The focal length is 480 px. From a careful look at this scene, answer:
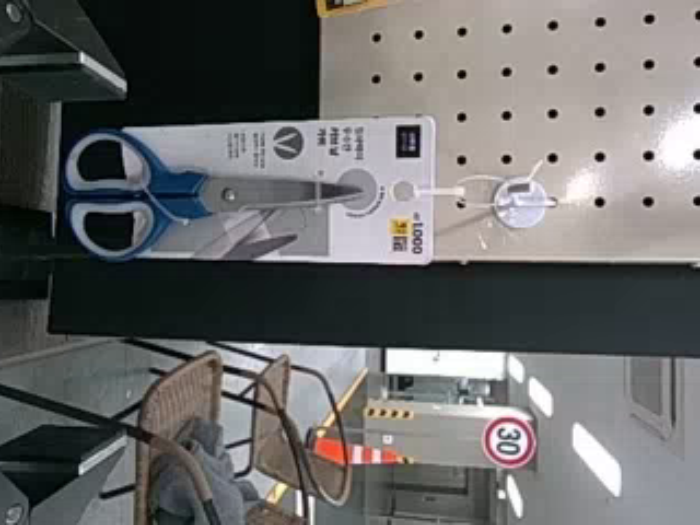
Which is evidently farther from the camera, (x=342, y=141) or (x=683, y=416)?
(x=683, y=416)

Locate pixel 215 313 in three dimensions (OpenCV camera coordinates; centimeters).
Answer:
(-10.4, 4.0, 36.9)

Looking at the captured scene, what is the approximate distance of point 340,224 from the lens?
23.4 centimetres

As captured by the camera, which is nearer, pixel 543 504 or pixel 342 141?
pixel 342 141

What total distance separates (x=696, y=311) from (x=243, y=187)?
301mm

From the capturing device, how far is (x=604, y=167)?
0.956 feet

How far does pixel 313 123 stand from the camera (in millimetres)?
233

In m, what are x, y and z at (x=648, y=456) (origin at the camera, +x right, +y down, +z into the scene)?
(1.949, 1.266, 3.076)

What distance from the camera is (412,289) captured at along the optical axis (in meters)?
0.343

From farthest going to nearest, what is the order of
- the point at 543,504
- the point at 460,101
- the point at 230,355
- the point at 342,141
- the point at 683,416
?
the point at 543,504 → the point at 683,416 → the point at 230,355 → the point at 460,101 → the point at 342,141

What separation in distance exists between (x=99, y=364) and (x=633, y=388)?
3.246m

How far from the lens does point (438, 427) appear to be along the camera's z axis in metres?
4.067

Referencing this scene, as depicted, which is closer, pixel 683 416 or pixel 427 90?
pixel 427 90

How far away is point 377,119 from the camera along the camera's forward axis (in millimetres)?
227

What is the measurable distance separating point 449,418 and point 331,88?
4102mm

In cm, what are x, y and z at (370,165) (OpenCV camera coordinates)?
(1.0, -4.7, 22.8)

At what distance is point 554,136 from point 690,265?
126 mm

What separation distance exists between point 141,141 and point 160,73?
14.9cm

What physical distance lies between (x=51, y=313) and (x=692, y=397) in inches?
139.95

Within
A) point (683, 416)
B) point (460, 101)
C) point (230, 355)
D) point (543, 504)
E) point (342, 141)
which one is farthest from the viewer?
point (543, 504)

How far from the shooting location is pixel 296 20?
0.350 m

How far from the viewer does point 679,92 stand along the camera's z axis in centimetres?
28.3

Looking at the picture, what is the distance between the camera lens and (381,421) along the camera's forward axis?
4.134 m
